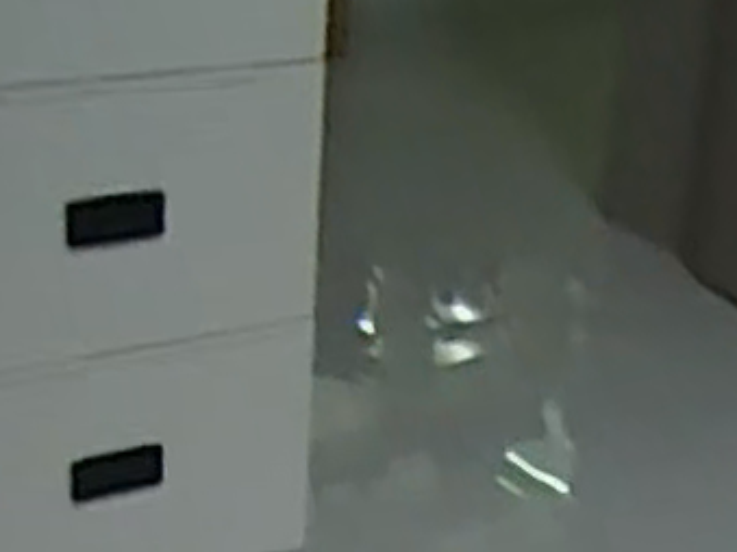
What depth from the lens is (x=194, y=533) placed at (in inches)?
48.32

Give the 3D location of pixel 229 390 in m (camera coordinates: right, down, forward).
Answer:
(-0.101, 0.083, 1.204)

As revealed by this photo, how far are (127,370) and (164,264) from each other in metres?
0.083

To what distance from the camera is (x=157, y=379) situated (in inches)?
46.43

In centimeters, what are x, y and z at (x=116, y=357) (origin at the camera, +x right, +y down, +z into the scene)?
(-17.6, 5.7, 116.4)

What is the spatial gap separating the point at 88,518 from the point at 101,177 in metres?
0.261

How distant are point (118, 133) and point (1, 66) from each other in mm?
92

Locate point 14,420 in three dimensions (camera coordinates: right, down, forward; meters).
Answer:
(-0.247, 0.101, 1.156)

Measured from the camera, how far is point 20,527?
118.4 cm

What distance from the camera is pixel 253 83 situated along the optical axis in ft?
3.766

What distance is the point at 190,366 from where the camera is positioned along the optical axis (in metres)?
1.185

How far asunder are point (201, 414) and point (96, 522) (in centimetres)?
11.1

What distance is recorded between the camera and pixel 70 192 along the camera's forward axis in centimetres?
109.6

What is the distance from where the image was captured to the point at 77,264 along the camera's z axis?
1125 millimetres

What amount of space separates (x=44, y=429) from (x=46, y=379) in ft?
0.127

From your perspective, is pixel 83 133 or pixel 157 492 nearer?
pixel 83 133

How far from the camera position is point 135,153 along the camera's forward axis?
3.659ft

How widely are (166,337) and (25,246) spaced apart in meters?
0.124

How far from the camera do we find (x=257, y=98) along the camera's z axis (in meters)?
1.146
